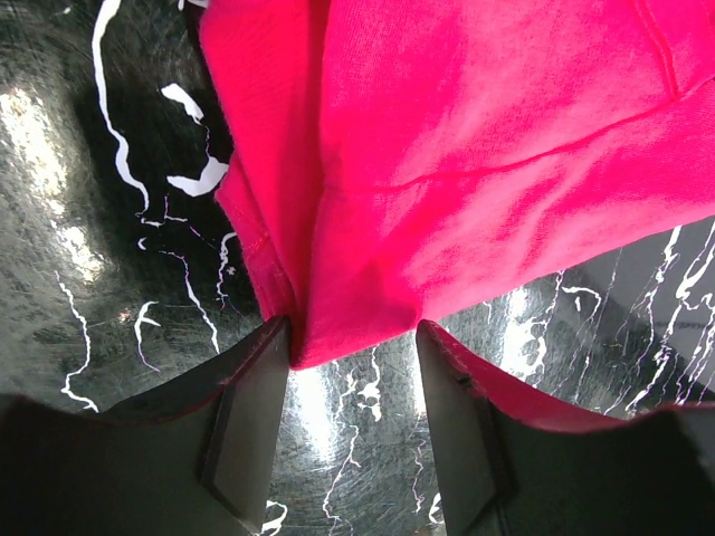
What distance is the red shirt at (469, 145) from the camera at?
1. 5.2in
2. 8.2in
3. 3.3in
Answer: 1. 5.2in
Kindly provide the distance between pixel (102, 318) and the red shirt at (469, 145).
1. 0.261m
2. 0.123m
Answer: 2. 0.123m
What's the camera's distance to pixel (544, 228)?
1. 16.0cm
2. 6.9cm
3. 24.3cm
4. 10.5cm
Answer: 1. 16.0cm
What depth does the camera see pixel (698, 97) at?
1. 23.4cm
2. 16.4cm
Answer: 2. 16.4cm
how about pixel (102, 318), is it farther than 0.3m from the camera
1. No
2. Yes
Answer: 1. No
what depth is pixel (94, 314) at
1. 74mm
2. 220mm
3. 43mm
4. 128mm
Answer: 4. 128mm
